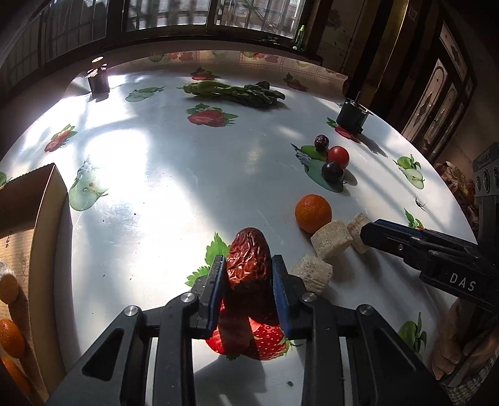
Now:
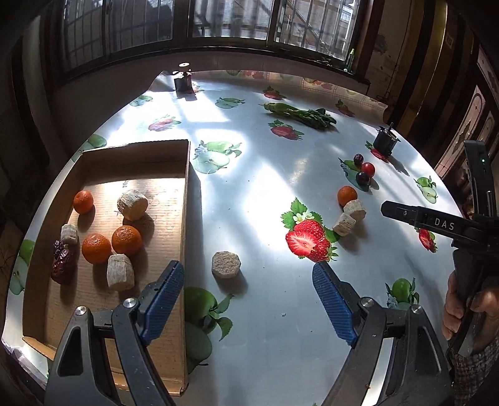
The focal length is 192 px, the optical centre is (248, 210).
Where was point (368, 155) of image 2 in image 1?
[334, 136]
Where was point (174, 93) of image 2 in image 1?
[89, 95]
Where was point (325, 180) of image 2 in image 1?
[271, 185]
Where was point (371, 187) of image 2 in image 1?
[346, 183]
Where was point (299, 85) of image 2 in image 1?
[237, 61]
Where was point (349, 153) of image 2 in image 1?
[307, 135]
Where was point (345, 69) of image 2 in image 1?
[295, 47]
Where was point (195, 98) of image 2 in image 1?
[106, 97]
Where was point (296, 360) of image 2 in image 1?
out of view
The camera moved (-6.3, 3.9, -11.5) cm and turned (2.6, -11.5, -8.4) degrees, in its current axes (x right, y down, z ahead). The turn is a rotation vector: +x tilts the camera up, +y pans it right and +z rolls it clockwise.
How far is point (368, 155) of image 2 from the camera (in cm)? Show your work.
Same point in image 1: (334, 136)
Lens distortion: too large to triangulate
Depth by eye ≈ 37.8 cm
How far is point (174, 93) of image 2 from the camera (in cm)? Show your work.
Same point in image 1: (89, 95)
Lens distortion: too large to triangulate
Depth by eye ≈ 49.4 cm
